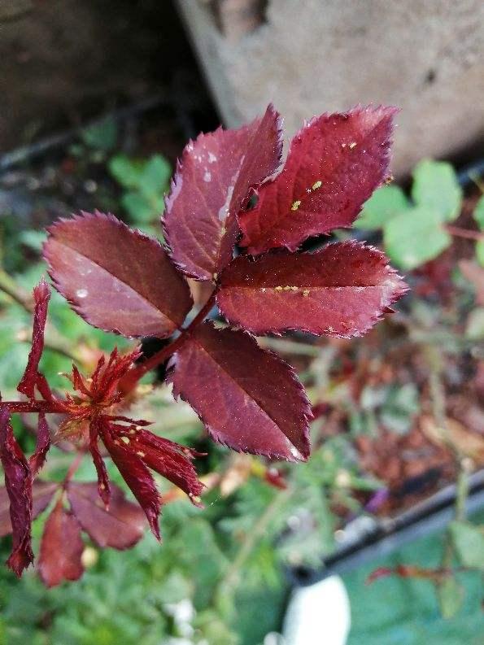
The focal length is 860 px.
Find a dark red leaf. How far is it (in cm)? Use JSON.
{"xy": [310, 291], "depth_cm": 15.0}
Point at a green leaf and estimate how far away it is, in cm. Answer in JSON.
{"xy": [415, 237], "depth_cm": 30.1}
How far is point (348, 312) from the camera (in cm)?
14.8
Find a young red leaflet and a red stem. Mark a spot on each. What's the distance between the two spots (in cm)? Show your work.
Young red leaflet: pixel (115, 276), depth ~ 16.1 cm
Red stem: pixel (165, 350), depth ~ 16.5 cm
Offset in the image plane ~ 1.7 cm
Depth offset = 16.5 - 16.1 = 0.4 cm
Straight-line distance = sqrt(offset in the image plane**2 + depth offset**2) = sqrt(1.7**2 + 0.4**2) = 1.7 cm
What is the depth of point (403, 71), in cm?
33.3
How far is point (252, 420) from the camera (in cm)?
15.5
